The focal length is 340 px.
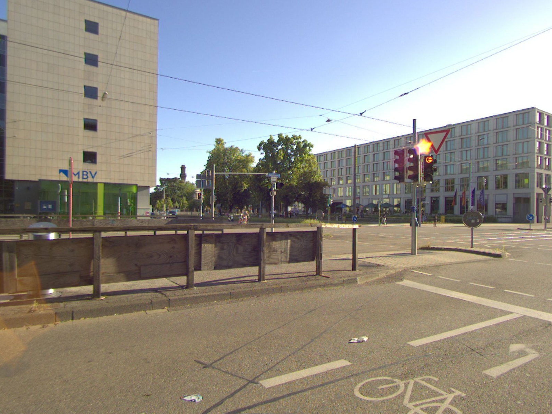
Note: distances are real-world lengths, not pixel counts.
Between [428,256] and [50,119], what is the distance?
36.5 metres

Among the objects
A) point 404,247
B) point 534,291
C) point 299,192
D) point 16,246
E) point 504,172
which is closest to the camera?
point 16,246

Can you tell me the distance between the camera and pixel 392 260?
9.75 m

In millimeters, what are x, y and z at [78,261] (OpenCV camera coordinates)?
(-2874, 764, 4796)

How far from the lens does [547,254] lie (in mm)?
12334

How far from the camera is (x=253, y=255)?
255 inches

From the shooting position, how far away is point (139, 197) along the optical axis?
3785 centimetres

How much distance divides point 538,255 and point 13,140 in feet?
131

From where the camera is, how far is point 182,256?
568cm

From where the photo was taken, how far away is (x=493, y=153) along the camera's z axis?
78.5m

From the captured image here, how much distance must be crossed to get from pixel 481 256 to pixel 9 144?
38296 millimetres

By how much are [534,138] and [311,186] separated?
5090 centimetres

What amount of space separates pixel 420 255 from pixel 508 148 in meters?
80.2

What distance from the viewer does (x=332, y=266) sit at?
8.26 m

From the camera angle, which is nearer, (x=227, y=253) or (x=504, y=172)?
(x=227, y=253)

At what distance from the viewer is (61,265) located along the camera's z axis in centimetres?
471

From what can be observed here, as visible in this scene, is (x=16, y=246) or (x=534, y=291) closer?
(x=16, y=246)

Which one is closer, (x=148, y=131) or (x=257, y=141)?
(x=148, y=131)

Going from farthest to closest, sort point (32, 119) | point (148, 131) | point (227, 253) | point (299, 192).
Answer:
point (299, 192)
point (148, 131)
point (32, 119)
point (227, 253)

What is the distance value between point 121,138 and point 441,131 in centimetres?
3424

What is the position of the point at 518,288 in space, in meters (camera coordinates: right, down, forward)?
(4.78, 1.56, 6.95)

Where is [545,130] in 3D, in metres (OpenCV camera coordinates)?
(58.13, -15.94, 76.59)

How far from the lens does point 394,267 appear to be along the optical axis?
28.3 ft
